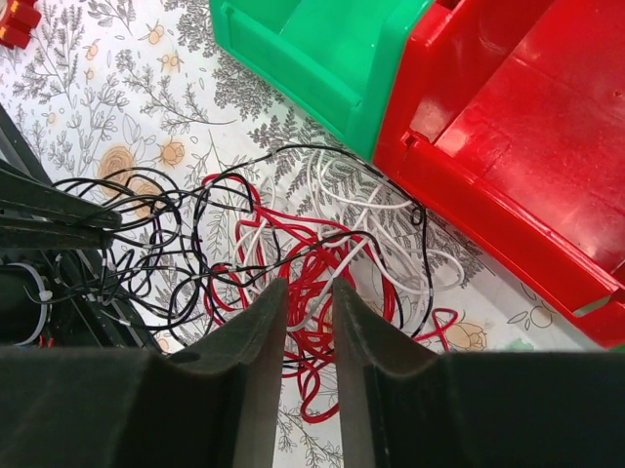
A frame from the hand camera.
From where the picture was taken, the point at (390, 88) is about 5.8in away.
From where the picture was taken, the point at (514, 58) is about 7.2in away.
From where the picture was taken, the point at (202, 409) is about 1.9in away.
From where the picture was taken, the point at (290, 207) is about 9.0in away.
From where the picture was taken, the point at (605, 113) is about 6.6in away.
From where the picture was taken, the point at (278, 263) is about 8.8in away.
